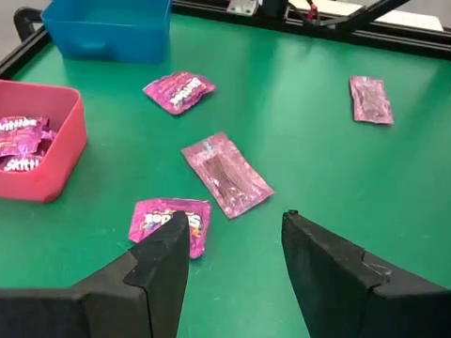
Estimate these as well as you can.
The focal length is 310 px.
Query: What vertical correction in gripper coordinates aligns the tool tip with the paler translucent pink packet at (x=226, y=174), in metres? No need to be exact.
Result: down 0.07
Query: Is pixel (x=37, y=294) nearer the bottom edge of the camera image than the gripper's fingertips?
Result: yes
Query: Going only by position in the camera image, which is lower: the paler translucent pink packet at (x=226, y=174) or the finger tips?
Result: the finger tips
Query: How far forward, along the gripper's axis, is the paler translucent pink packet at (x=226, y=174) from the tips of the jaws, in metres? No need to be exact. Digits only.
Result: 0.25
